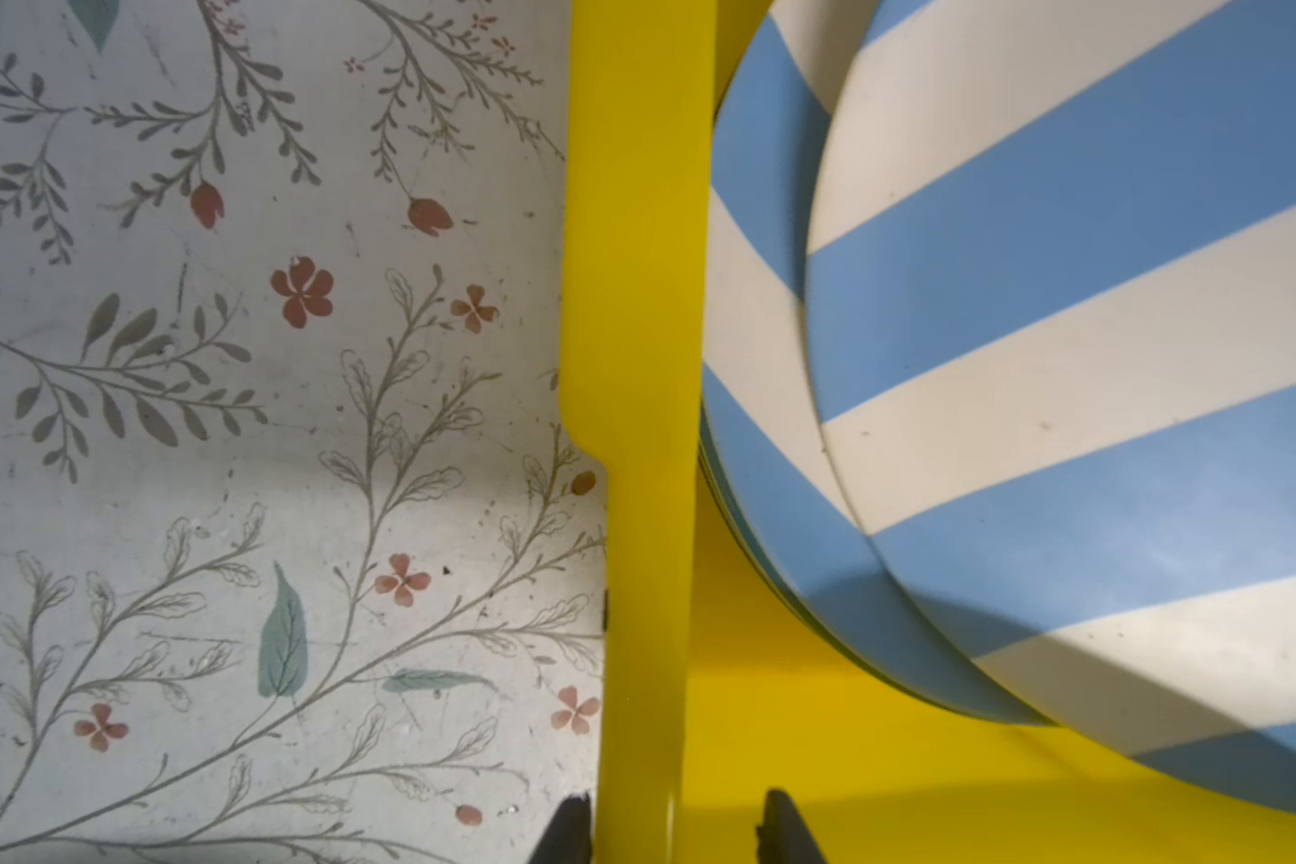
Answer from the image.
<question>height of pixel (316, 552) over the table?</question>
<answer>approximately 0.0 inches</answer>
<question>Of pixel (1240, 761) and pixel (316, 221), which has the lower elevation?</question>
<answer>pixel (316, 221)</answer>
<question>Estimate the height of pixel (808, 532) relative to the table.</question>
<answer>approximately 1.8 inches</answer>
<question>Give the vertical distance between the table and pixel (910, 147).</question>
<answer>approximately 2.6 inches</answer>
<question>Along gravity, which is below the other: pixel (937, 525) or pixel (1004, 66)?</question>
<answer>pixel (937, 525)</answer>
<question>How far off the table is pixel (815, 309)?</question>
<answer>approximately 1.9 inches</answer>
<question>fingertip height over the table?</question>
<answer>approximately 3.6 inches</answer>
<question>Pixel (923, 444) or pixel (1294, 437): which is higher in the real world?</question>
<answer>pixel (1294, 437)</answer>
